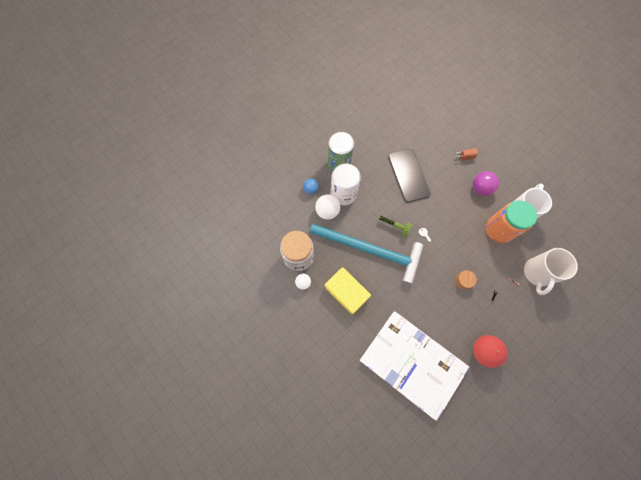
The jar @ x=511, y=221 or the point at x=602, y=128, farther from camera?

The point at x=602, y=128.

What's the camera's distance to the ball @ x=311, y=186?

Roughly 98.9 cm.

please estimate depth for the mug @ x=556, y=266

Roughly 94.1 cm.

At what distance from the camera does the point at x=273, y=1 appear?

Roughly 124.6 cm.

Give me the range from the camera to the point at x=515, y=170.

Roughly 105.1 cm.

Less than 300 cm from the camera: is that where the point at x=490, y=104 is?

Yes.

